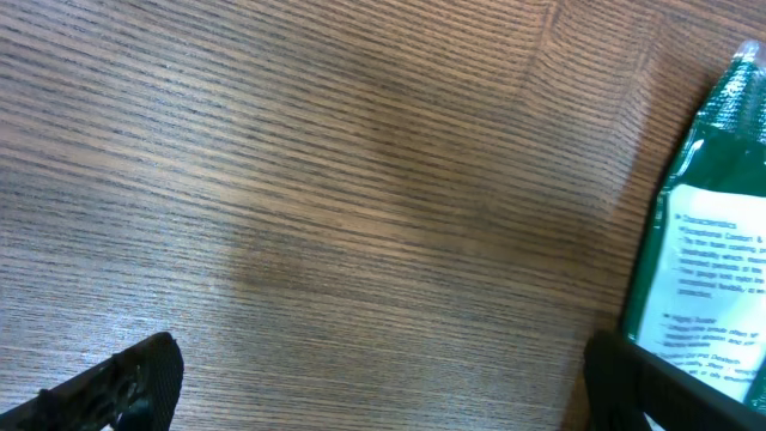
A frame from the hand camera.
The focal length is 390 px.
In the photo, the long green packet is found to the right of the gripper.
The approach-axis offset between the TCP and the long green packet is 4.0 cm.
